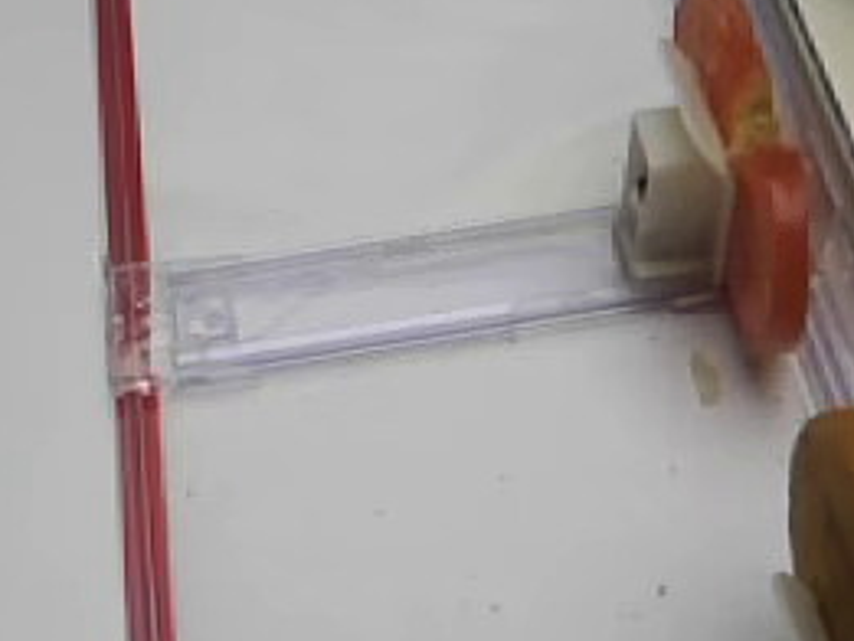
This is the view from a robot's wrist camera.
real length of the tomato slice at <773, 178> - 0.048 metres.
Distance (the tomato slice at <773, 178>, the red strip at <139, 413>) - 0.160 metres.
